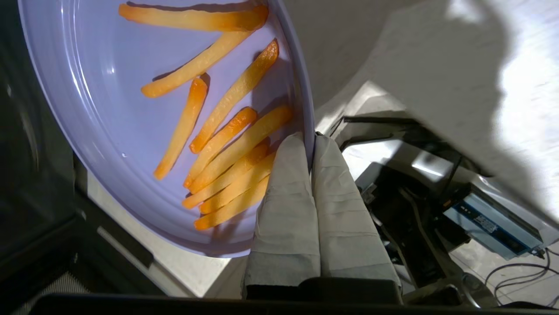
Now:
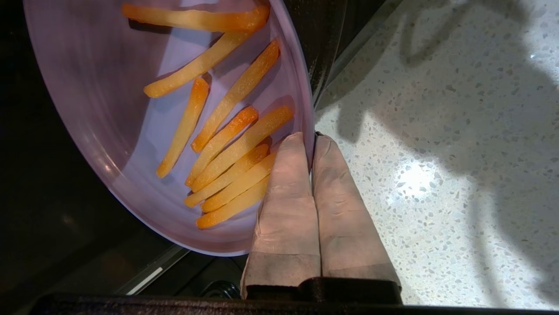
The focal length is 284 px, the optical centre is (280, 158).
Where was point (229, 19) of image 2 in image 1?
moved
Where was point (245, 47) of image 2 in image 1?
moved
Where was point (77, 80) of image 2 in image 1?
out of view
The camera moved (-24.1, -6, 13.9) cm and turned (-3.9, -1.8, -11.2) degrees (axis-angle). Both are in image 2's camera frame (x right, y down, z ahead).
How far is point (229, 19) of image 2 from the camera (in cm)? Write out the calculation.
In image 1: it moved, so can't triangulate
Estimated depth ≈ 13.4 cm
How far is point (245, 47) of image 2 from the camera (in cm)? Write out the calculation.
In image 1: it moved, so can't triangulate
Estimated depth ≈ 14.0 cm
